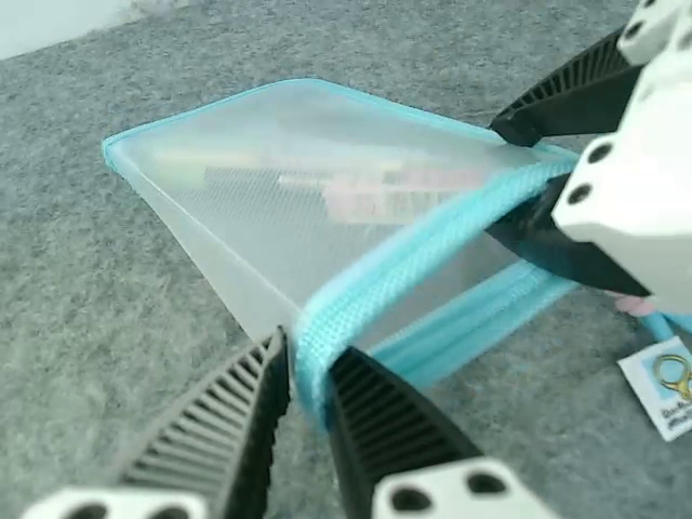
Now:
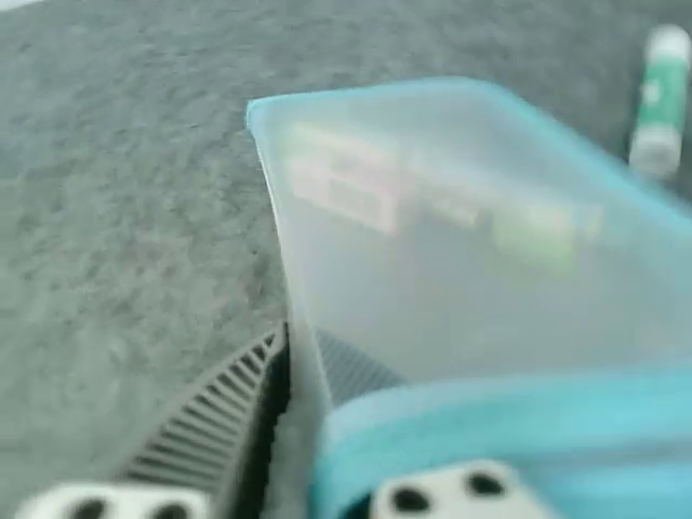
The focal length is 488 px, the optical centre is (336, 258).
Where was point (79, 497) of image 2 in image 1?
on the gripper
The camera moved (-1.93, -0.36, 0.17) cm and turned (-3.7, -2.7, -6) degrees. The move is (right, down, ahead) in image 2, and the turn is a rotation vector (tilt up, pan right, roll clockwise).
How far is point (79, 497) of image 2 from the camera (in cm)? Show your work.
Same point in image 1: it moves with the camera, so can't triangulate
Estimated depth ≈ 7.1 cm
